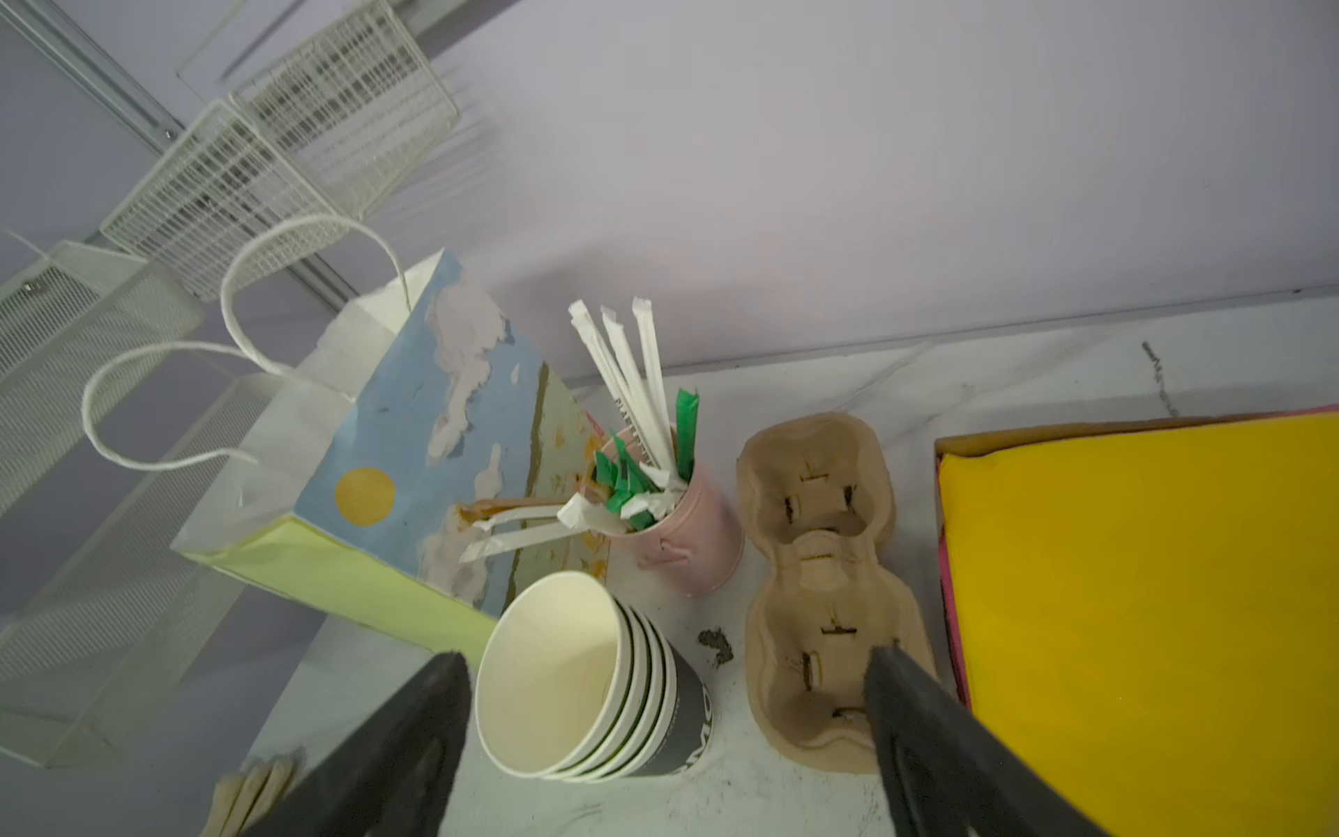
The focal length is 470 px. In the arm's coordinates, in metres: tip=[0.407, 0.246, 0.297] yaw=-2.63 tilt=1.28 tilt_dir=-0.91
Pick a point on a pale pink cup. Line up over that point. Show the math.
Pale pink cup: at (690, 547)
Going straight down, the gripper lands at: (856, 811)
Offset right in the picture ~ -0.071 m
Offset up in the picture ~ 0.143 m
Picture right, in the arm's axes = (cos(yaw), sin(yaw)) = (cos(-2.63), sin(-2.63)) = (-0.872, -0.490)
Picture up, in the arm's axes = (-sin(yaw), cos(yaw)) = (0.490, -0.872)
Move = offset right * picture right + offset up * picture up = -0.071 * (-0.872, -0.490) + 0.143 * (0.490, -0.872) = (0.132, -0.090) m
New position = tip + move = (0.407, 0.246) + (0.132, -0.090) = (0.539, 0.156) m
Distance to move = sqrt(0.132**2 + (-0.090)**2) = 0.160 m
Lined up before the move (within 0.02 m)? 0.160 >= 0.02, so no
